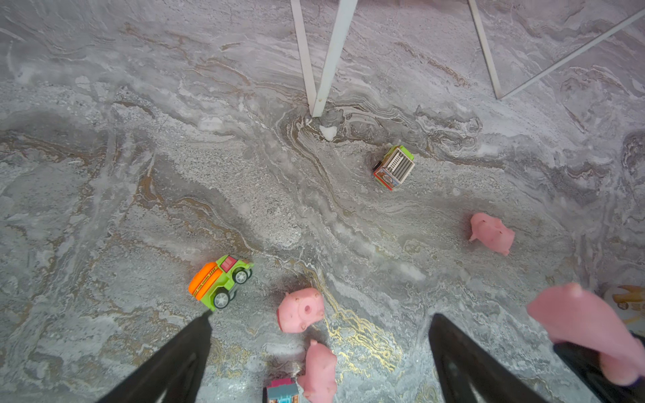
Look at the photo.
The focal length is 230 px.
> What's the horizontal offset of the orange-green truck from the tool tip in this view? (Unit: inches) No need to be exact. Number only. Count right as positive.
-3
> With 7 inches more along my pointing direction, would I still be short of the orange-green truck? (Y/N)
N
